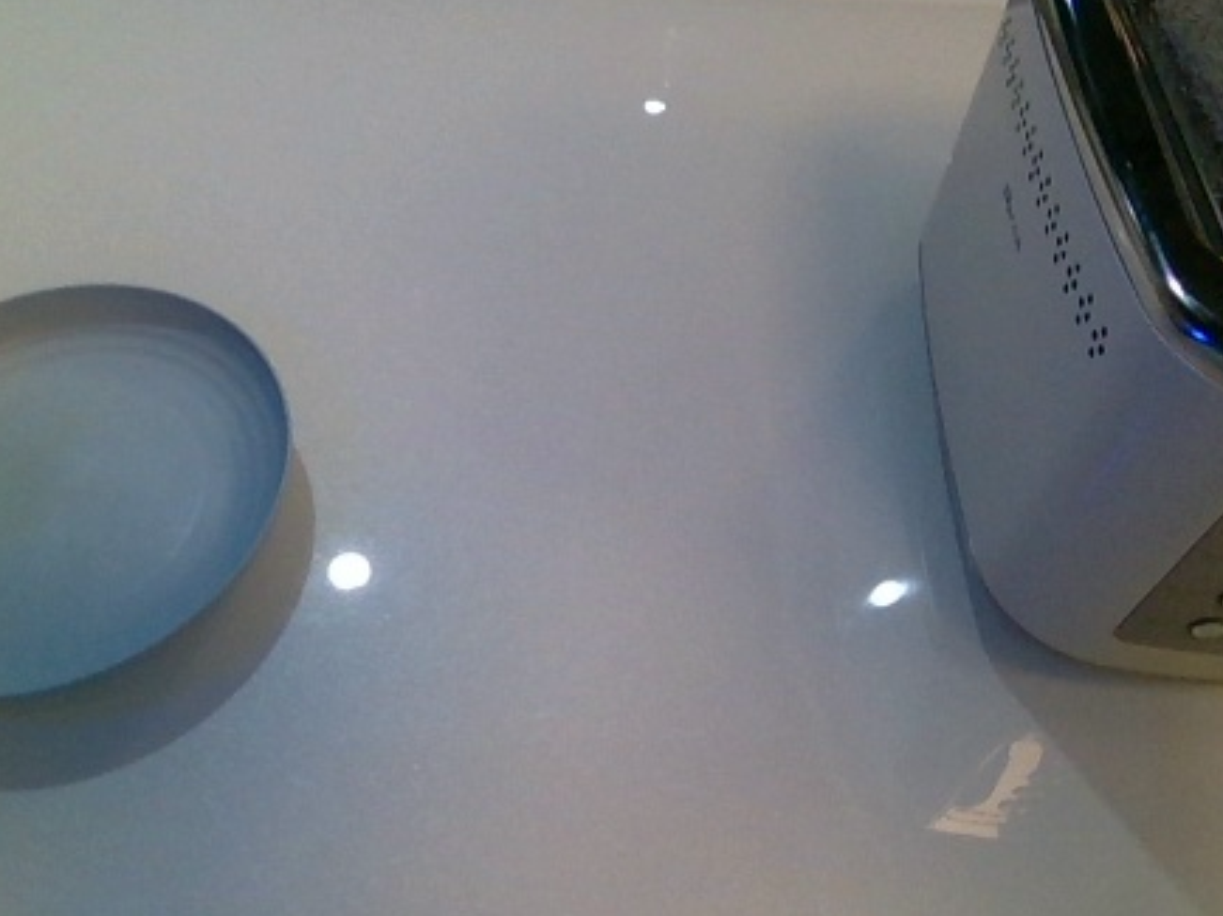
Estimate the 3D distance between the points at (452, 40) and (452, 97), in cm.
4.6
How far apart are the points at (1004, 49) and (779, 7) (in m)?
0.40
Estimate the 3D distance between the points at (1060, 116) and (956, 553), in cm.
17.9
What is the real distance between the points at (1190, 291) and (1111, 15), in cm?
13.6
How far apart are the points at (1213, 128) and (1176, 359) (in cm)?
9.1
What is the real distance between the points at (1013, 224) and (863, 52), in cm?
32.3
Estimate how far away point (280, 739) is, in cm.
42.7
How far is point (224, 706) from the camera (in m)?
0.43
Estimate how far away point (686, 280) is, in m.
0.57
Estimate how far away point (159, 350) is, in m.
0.53
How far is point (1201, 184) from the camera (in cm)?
33.1
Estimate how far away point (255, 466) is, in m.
0.47
